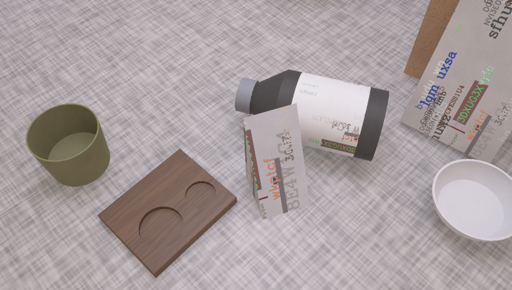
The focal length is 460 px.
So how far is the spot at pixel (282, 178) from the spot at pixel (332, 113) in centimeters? 6.4 cm
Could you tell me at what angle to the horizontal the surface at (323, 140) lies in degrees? 84°
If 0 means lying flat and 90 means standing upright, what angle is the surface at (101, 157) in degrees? 86°
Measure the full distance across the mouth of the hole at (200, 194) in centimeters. 2.5 cm
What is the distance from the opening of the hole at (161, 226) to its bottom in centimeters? 0.4 cm
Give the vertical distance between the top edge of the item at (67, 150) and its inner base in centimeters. 3.6 cm
